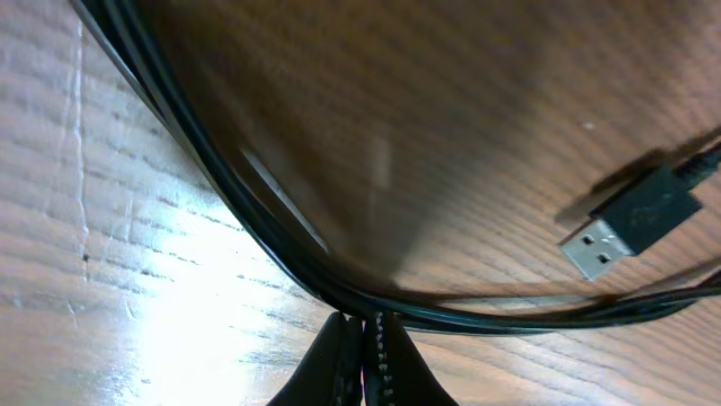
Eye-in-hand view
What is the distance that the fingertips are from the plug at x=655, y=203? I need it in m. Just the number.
0.083

